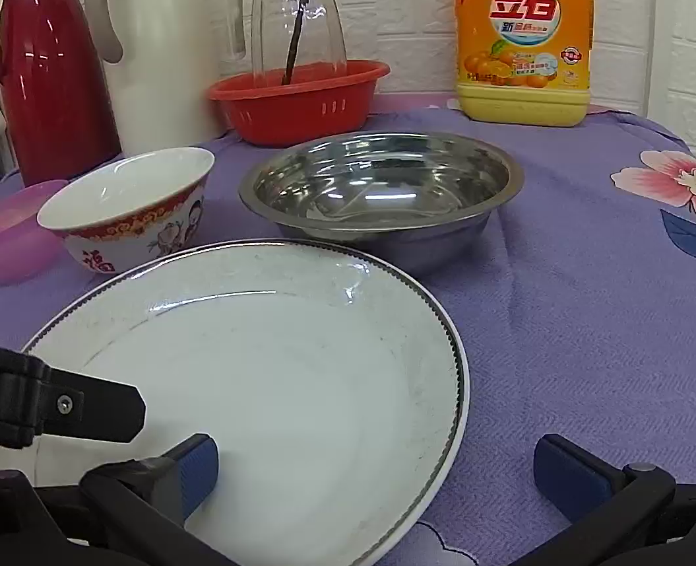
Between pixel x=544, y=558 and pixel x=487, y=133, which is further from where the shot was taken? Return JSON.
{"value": "pixel x=487, y=133"}
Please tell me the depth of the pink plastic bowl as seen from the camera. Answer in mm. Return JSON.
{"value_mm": 266}
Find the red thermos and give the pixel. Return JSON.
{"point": [43, 61]}
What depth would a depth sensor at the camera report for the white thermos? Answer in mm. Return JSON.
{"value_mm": 433}
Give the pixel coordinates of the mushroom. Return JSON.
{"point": null}
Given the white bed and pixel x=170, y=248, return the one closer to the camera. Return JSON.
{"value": null}
